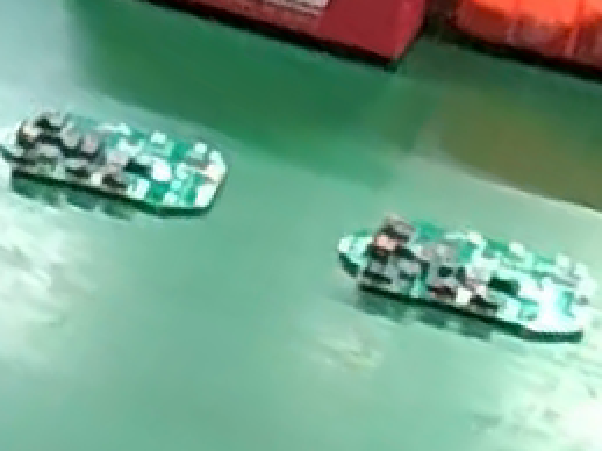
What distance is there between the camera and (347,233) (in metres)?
0.631

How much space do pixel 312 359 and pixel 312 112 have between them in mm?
159

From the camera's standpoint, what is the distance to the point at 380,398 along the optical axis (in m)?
0.568

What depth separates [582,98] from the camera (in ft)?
2.374

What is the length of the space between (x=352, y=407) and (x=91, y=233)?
137 mm

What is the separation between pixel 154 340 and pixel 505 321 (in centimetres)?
13.7

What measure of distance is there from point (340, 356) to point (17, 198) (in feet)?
0.521

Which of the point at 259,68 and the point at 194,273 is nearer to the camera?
the point at 194,273

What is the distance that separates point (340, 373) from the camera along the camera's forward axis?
0.576m

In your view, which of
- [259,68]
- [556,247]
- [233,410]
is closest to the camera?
[233,410]

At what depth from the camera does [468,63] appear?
0.736 m

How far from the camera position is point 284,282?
61.0 cm

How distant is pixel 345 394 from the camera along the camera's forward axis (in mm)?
568

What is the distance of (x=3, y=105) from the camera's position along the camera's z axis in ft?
2.257

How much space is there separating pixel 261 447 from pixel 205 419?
0.024 meters

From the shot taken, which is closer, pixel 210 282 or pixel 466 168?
pixel 210 282

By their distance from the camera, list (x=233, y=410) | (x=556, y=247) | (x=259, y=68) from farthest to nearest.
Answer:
(x=259, y=68), (x=556, y=247), (x=233, y=410)

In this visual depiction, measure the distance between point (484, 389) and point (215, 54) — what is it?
243 mm

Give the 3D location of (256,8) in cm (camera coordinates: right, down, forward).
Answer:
(-2.2, -10.7, 73.7)

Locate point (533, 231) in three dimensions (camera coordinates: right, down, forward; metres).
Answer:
(0.097, 0.002, 0.643)

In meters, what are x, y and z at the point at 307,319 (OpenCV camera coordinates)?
(0.002, 0.037, 0.597)

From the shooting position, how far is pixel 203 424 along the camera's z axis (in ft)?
1.816
